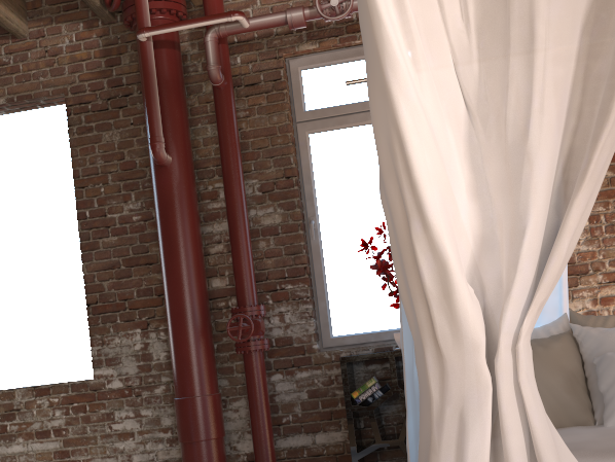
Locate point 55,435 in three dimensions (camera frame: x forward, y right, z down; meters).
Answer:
(5.55, -1.56, 1.27)

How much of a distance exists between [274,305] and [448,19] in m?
3.68

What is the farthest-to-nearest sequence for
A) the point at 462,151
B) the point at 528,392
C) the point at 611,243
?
1. the point at 611,243
2. the point at 462,151
3. the point at 528,392

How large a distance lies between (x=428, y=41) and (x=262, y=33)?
3853 mm

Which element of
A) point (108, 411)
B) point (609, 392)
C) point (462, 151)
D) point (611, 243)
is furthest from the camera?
point (108, 411)

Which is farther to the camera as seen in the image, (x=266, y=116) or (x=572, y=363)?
(x=266, y=116)

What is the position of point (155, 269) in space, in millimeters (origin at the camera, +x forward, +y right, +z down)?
(5555, -930, 235)

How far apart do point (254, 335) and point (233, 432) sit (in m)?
0.66

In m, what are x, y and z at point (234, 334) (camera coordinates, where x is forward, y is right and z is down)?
(5.09, -0.41, 0.59)

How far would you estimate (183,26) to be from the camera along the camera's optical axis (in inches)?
200

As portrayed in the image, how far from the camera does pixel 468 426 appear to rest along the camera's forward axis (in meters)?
1.72

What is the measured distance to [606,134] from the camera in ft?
5.70

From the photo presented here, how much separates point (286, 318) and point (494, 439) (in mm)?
3615

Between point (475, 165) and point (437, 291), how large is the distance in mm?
285

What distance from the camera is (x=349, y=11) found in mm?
5025

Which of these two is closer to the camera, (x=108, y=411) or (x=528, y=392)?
(x=528, y=392)

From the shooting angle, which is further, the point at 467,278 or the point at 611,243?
the point at 611,243

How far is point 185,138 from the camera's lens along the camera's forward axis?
17.6ft

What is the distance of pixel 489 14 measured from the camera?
73.2 inches

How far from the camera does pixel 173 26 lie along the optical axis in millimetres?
5085

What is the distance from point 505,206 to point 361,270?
3638mm

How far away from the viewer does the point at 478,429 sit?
172cm

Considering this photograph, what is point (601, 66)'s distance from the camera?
6.04 ft
